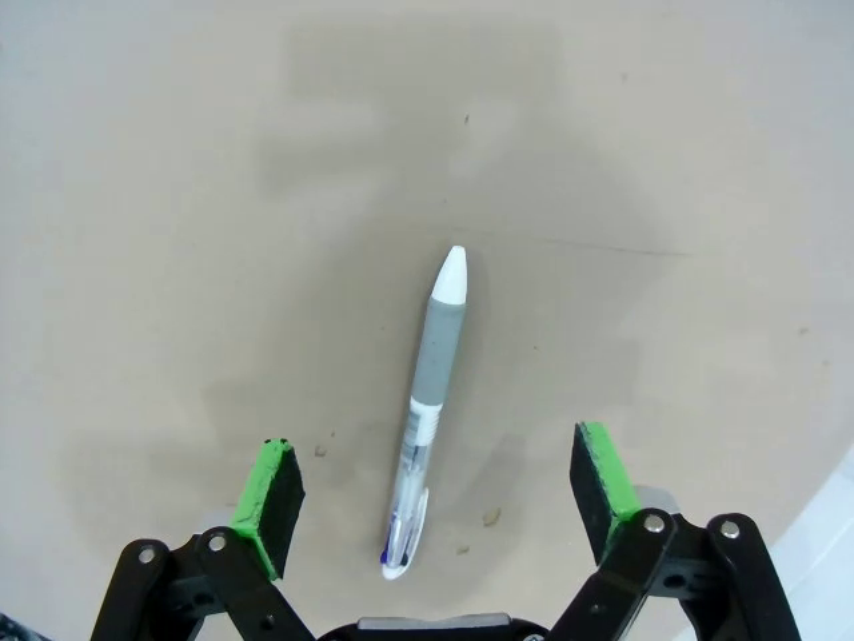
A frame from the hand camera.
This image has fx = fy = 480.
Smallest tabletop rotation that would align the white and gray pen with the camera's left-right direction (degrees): 80
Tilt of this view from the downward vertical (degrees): 24
